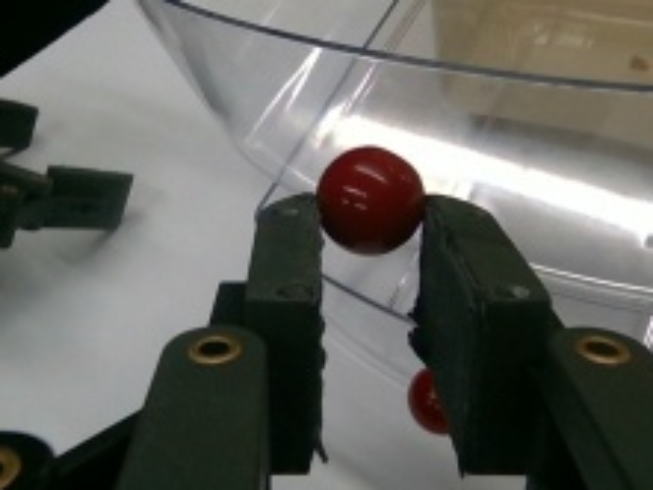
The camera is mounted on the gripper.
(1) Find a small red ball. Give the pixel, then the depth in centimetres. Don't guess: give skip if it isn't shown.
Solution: (370,199), 10.9cm
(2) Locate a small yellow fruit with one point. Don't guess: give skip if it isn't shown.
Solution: skip
